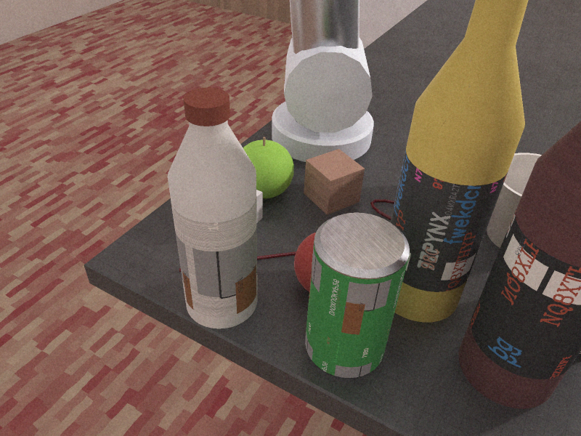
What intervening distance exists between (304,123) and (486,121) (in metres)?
0.305

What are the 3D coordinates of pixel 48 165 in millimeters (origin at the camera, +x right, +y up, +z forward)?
(-966, 210, 2018)

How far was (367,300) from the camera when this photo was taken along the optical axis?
34.0 centimetres

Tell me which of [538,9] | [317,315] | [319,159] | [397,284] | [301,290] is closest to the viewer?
[397,284]

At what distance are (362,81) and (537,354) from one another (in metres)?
0.347

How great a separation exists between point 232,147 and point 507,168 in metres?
0.194

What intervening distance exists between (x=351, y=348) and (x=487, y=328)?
0.328ft

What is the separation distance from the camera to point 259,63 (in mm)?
2858

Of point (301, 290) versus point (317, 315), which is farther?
point (301, 290)

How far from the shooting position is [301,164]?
2.086 feet

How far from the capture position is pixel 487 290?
14.43 inches

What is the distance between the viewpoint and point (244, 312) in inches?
17.18

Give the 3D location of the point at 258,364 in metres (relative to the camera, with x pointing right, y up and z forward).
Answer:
(-0.027, -0.122, 0.423)

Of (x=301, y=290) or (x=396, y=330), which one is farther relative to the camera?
(x=301, y=290)

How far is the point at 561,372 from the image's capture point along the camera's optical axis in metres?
0.363

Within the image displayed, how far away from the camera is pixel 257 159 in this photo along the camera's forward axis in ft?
1.766

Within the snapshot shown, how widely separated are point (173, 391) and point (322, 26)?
1026 millimetres

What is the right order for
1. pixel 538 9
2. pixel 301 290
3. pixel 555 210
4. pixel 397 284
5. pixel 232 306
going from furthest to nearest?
pixel 538 9, pixel 301 290, pixel 232 306, pixel 397 284, pixel 555 210

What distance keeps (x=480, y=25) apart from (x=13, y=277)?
1.603 metres

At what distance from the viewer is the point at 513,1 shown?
0.297m

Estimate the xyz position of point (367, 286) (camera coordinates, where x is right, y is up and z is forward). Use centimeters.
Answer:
(5.1, -4.5, 33.1)

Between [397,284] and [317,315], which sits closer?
[397,284]

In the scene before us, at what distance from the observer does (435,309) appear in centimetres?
43.9
